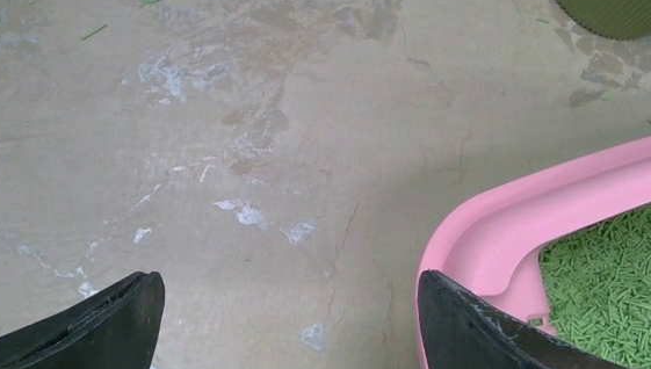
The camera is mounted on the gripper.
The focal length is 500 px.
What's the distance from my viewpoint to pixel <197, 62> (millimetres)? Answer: Roughly 372 mm.
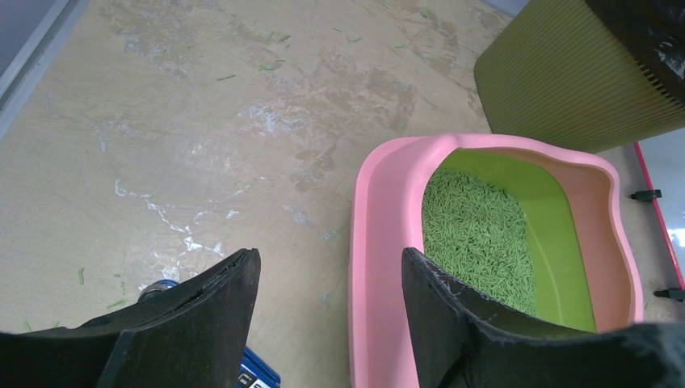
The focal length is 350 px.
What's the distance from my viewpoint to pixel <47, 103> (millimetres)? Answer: Roughly 336 mm.
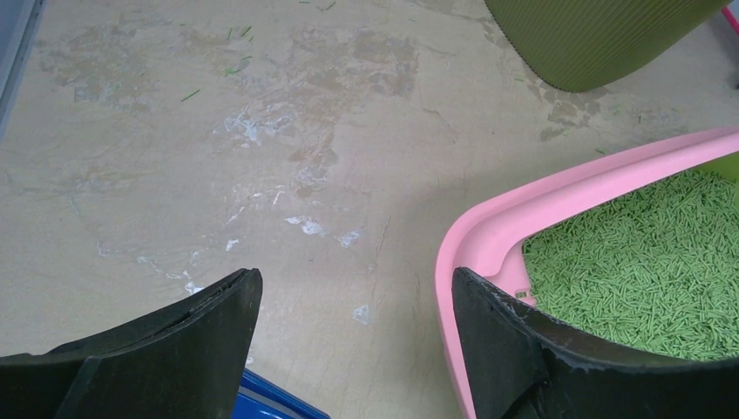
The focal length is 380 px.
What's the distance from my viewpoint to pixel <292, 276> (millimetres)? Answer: Roughly 334 mm.
